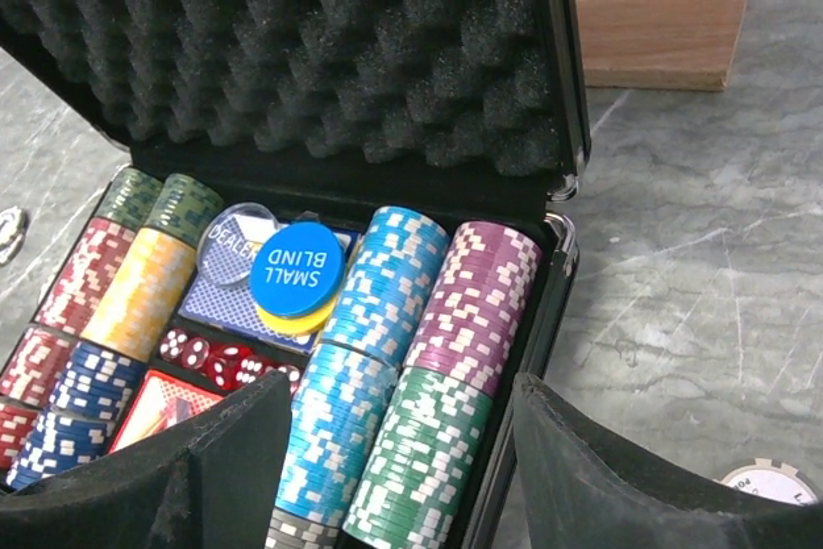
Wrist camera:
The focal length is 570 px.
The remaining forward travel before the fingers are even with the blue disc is 11.0 centimeters.
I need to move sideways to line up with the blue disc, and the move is 5.4 centimeters left.
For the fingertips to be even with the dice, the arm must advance 8.8 centimeters.
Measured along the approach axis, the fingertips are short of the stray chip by 0.5 centimeters.
